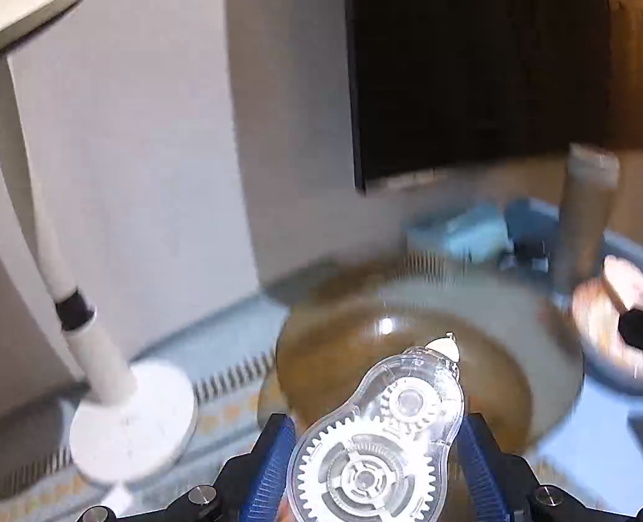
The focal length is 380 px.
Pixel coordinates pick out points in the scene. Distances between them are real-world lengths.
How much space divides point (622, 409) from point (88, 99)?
0.602 meters

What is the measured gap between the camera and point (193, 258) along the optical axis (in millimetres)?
417

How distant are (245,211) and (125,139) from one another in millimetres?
161

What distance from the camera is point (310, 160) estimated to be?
0.439m

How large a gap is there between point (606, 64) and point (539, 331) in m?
0.529

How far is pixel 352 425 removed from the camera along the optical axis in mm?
117

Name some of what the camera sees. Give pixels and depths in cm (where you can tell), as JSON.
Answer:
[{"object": "tall brownish cylinder", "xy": [588, 221], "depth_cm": 38.2}, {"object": "clear plastic correction tape dispenser", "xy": [378, 456]}, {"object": "table", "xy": [595, 456], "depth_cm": 23.2}, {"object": "white desk lamp", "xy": [130, 425], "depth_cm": 31.7}, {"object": "dark screen", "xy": [502, 35], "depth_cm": 35.8}, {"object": "blurred light-blue box", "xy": [465, 233], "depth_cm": 49.1}]

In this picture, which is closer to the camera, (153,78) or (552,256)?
(153,78)

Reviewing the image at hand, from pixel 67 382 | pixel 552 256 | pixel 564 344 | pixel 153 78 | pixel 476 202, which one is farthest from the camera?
pixel 476 202

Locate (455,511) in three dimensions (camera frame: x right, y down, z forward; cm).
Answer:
(9.6, 18.4, 22.4)

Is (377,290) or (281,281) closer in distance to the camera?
(377,290)

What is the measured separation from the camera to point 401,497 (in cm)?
9.9

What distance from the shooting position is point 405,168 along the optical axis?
377 millimetres

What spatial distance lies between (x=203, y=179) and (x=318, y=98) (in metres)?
0.155

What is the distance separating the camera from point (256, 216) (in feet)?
1.431

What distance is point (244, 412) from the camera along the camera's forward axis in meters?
0.340

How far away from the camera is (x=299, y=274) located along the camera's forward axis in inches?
19.41

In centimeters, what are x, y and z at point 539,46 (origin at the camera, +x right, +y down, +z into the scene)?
(27.1, -30.3, 38.9)
